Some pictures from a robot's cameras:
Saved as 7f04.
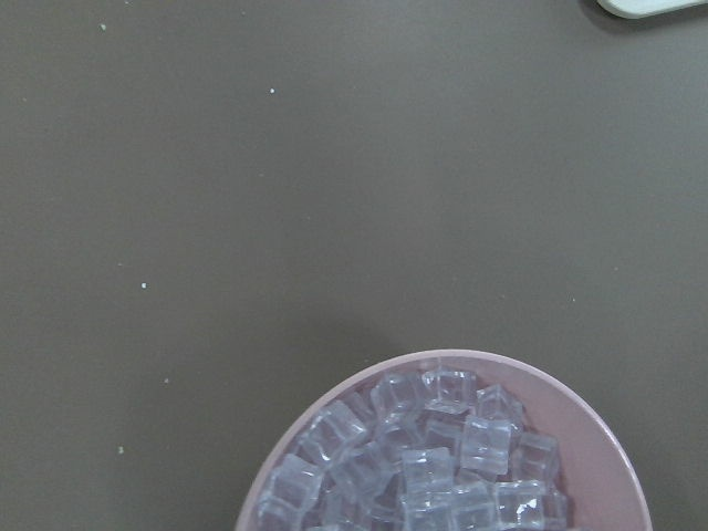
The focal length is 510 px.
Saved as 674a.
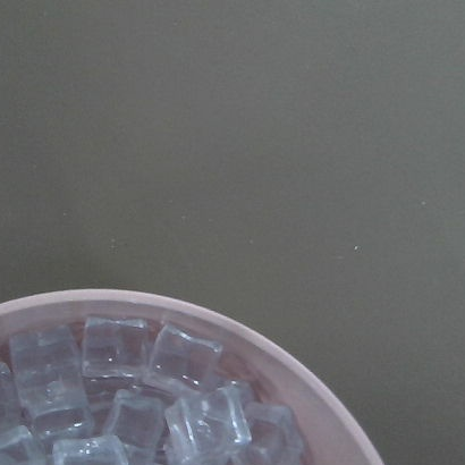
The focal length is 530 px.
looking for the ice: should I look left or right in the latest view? Left.
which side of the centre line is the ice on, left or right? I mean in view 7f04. Right.
